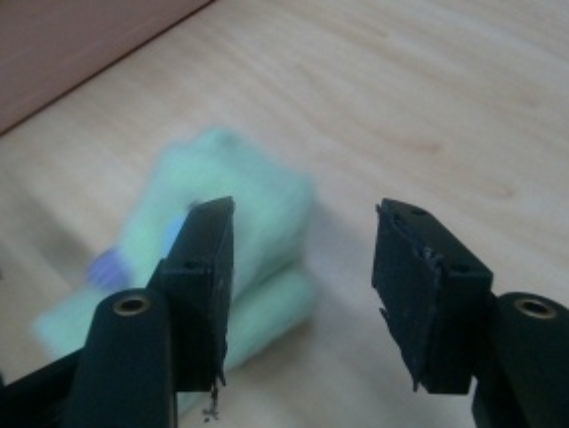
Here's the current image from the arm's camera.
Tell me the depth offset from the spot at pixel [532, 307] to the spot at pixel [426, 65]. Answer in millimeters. The spot at pixel [426, 65] is farther from the camera than the spot at pixel [532, 307] by 196 mm.
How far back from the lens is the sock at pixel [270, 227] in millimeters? The sock at pixel [270, 227] has a depth from the camera of 142 mm.
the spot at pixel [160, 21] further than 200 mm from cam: yes
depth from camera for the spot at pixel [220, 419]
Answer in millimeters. The image puts the spot at pixel [220, 419] at a depth of 165 mm.
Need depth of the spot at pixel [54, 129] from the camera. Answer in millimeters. In this image, the depth of the spot at pixel [54, 129] is roughly 243 mm.
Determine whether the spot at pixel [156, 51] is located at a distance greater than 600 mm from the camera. no
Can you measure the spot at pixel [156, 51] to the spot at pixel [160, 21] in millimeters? The actual distance between the spot at pixel [156, 51] and the spot at pixel [160, 21] is close to 19 mm.
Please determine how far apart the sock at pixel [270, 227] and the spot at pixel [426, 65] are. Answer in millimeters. The actual distance between the sock at pixel [270, 227] and the spot at pixel [426, 65] is close to 180 mm.
